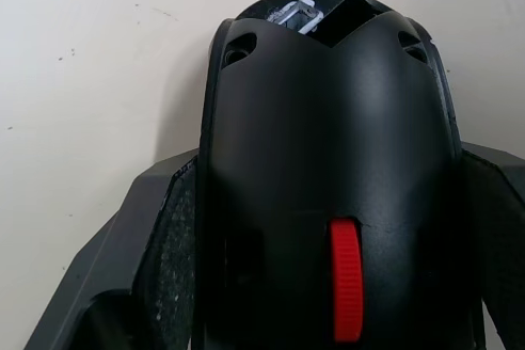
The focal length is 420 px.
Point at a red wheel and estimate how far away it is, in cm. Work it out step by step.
Location: (345, 292)
Edge pixels: (345, 218), (349, 341)
Span in pixels = √((349 − 345)² + (341 − 218)²) = 123 px
Physical span ≈ 2.0 cm
Depth = focal length × physical span ÷ span in pixels = 420 × 2.0 ÷ 123 = 6.8 cm
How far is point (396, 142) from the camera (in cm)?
8.5
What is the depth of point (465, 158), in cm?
8.8
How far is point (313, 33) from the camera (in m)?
0.103
